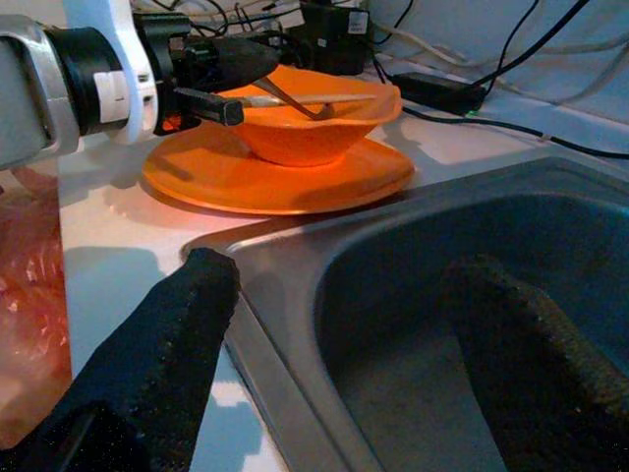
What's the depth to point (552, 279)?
38.3 cm
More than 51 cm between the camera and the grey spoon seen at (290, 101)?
No
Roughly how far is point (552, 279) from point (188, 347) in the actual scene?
40.5 cm
